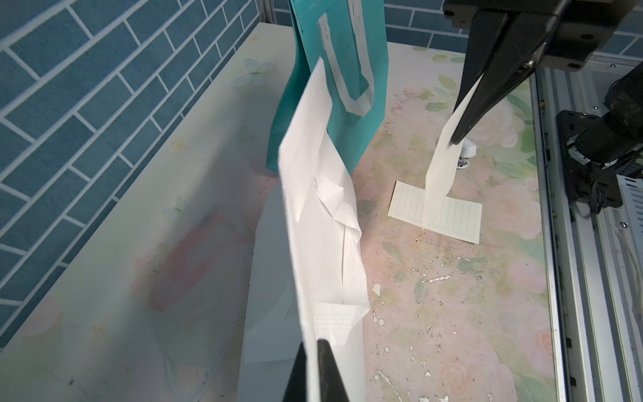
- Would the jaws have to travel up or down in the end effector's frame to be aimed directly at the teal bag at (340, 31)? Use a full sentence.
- In the end effector's frame, the vertical direction toward the teal bag at (340, 31) is up.
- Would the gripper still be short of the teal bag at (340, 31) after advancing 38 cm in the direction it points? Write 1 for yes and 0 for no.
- 0
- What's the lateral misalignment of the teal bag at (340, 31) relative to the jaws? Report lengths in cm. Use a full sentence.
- The horizontal offset in the image from the tool tip to the teal bag at (340, 31) is 2.9 cm to the right.
